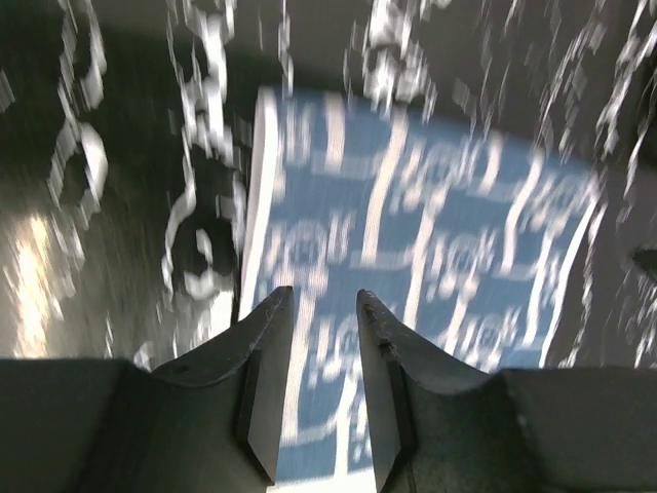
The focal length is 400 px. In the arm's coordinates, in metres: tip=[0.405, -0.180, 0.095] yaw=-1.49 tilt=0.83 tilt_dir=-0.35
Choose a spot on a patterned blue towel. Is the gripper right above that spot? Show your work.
Patterned blue towel: pixel (443, 218)
Spot straight below the gripper: (265, 267)
Offset right in the picture ≈ 0.121 m
Offset up in the picture ≈ 0.026 m
Picture right, in the arm's axes = (cos(yaw), sin(yaw)) = (cos(-1.49), sin(-1.49)) = (0.081, -0.997)
Picture up, in the arm's axes = (-sin(yaw), cos(yaw)) = (0.997, 0.081)
Move = offset right × picture right + offset up × picture up = 0.121 × (0.081, -0.997) + 0.026 × (0.997, 0.081) = (0.036, -0.119) m
New position = tip + move = (0.405, -0.180) + (0.036, -0.119) = (0.441, -0.299) m
Length of the move = √(0.036² + (-0.119)²) = 0.124 m
Lined up (within 0.02 m)? 0.124 ≥ 0.02, so no
